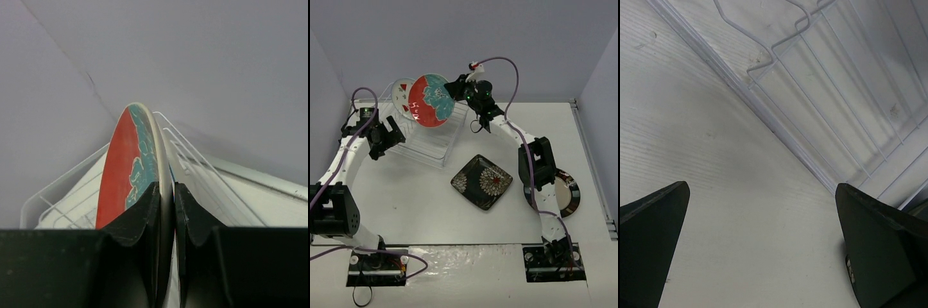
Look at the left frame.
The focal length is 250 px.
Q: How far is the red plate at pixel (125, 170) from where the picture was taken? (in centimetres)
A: 24.0cm
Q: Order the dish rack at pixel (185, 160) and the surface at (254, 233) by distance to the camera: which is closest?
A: The surface at (254, 233)
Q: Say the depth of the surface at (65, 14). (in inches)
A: 17.7in
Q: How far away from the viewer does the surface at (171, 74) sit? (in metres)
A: 0.376m
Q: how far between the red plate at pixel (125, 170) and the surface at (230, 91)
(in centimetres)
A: 17.4cm
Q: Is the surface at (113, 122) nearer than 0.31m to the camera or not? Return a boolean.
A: False
